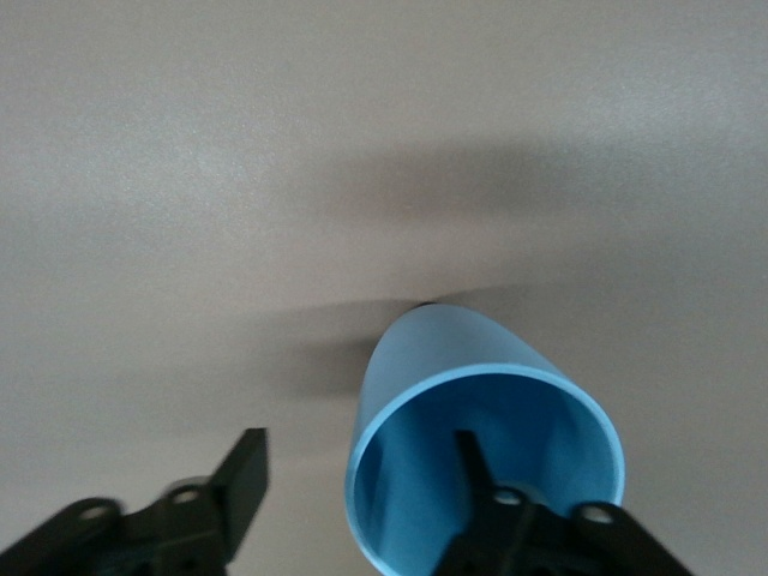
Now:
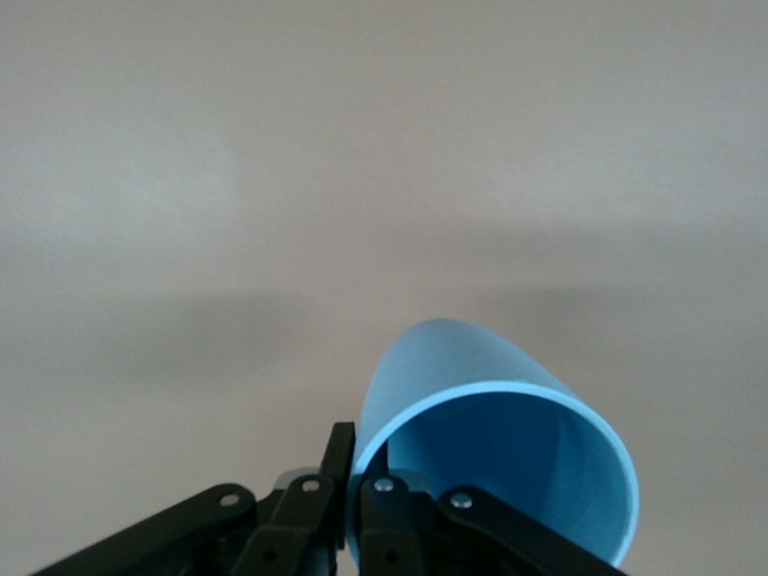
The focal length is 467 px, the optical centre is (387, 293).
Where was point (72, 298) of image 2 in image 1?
[237, 338]
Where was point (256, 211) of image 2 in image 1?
[553, 159]
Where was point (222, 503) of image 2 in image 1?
on the gripper
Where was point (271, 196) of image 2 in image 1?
[582, 128]
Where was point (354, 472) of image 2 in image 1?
on the gripper
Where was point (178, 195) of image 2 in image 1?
[415, 139]
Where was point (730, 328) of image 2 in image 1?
out of view
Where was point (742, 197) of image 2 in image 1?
out of view
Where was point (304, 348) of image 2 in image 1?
[619, 389]
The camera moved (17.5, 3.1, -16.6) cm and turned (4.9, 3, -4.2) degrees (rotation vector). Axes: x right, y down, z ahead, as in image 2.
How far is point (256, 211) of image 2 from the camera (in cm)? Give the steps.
Match in image 1: (553, 159)
Lens distortion: small
Corrected for the turn = (553, 159) rotated by (-4.9, -3, 4.2) degrees = (531, 214)
Shift in x = 531 - 256 = 275 px
Pixels from centre = 531 - 387 = 144 px
Depth = (focal length · move right - pixels from centre · move ahead) / shift = (467 · 17.5 - 144 · (-16.6)) / 275 = (8172.5 - (-2390.4)) / 275 = 10562.9 / 275 = 38.4 cm
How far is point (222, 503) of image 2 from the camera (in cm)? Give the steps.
Match in image 1: it moves with the camera, so can't triangulate
Estimated depth ≈ 10.8 cm
